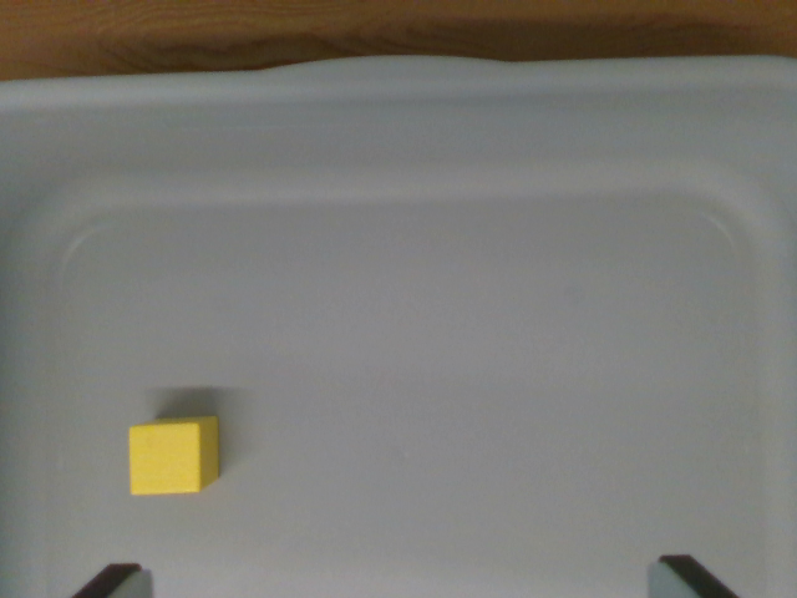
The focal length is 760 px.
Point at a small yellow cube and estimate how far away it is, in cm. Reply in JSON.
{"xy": [173, 456], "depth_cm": 47.7}
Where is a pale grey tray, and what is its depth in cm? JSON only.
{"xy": [411, 137], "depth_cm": 50.6}
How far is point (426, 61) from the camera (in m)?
0.415
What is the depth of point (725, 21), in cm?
53.1
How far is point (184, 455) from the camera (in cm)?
47.7
